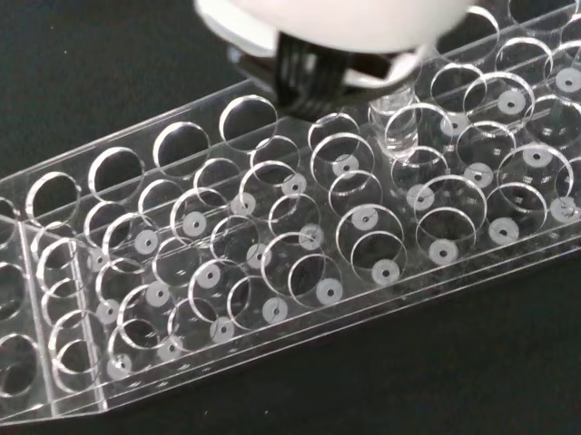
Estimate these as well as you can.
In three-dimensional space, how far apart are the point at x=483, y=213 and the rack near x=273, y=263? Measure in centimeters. Looks like 8.7 cm.
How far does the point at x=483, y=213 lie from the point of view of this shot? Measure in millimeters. The depth is 221 mm.
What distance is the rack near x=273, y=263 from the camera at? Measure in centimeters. The depth is 23.4 cm.
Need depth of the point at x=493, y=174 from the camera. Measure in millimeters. Roughly 224 mm.
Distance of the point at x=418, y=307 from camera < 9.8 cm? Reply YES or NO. NO.
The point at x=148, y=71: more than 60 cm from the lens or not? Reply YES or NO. NO.
